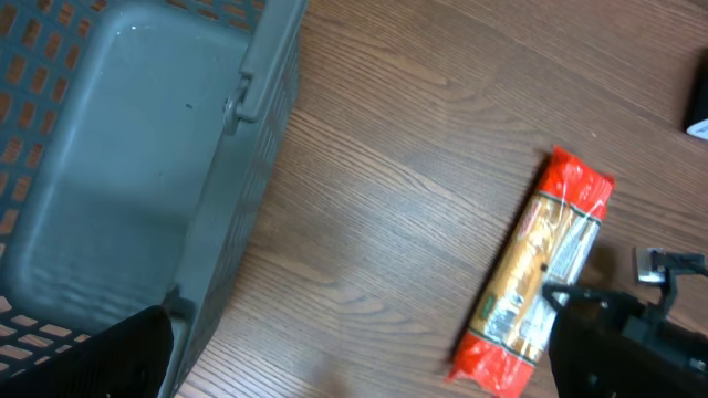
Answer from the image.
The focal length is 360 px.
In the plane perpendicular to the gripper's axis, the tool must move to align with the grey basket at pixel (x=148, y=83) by twenty-four centimetres left and one centimetre up.
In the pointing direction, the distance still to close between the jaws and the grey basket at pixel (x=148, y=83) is thirty-six centimetres.
